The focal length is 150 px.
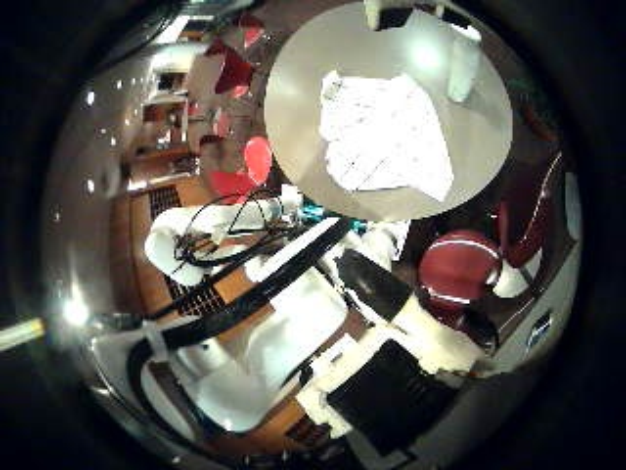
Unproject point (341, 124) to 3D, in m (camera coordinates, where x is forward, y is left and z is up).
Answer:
(0.359, -0.088, 0.303)

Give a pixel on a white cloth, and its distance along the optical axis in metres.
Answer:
(384,134), 0.293 metres

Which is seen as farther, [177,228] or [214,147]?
[214,147]

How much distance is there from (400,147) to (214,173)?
4.871 feet

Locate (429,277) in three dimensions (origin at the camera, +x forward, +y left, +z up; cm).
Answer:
(65.0, -64.8, -24.9)

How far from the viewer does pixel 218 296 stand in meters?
2.377

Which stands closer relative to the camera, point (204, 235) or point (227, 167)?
point (204, 235)

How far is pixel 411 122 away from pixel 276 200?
0.560 meters

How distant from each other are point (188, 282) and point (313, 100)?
0.710 metres

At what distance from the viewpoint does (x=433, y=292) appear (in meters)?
0.651

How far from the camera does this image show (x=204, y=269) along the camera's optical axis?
1.238ft

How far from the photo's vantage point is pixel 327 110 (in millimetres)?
375

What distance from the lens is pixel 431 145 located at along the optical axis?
246 mm

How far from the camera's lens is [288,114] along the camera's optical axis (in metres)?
0.499

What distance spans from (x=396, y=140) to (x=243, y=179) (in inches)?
54.14

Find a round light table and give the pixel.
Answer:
(313, 79)

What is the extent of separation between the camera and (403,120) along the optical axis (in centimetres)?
25.4

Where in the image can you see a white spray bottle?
(464, 59)

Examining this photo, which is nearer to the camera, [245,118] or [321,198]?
[321,198]

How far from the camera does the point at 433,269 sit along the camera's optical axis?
2.060 feet
